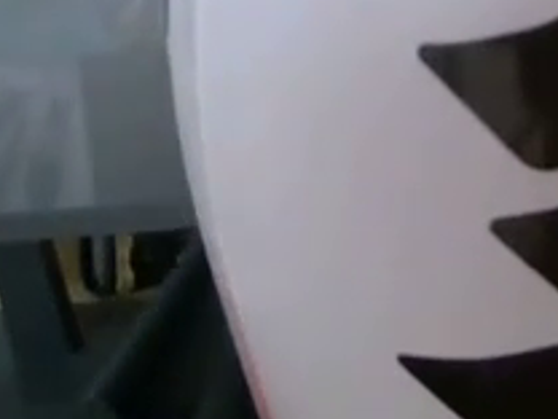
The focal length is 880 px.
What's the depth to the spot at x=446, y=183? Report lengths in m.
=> roughly 0.059 m
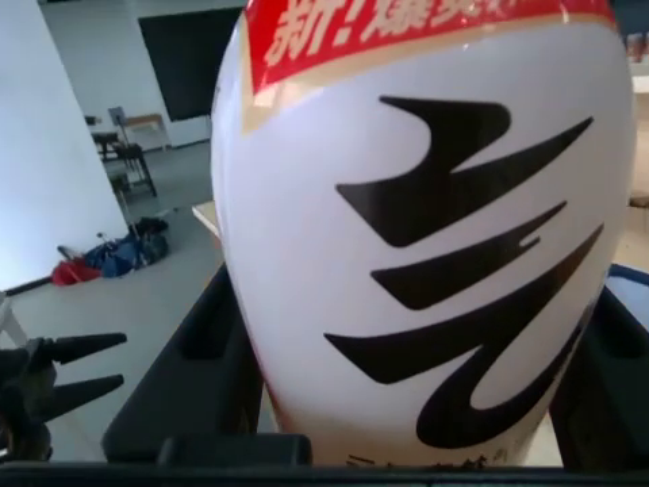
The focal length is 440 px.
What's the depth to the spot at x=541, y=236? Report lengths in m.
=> roughly 0.058 m
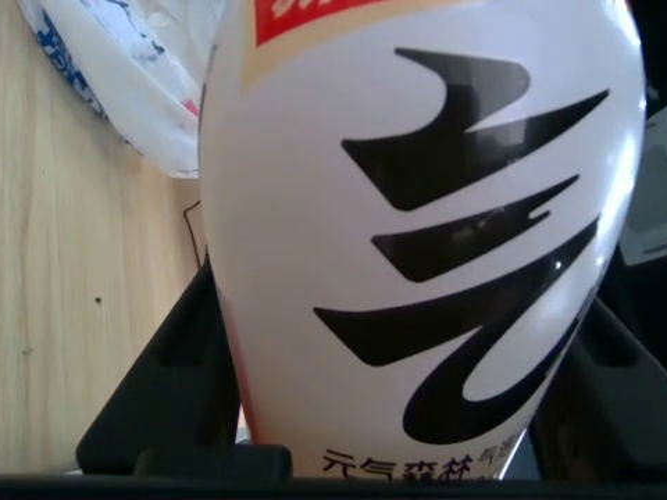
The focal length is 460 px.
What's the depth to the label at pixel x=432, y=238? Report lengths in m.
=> roughly 0.059 m
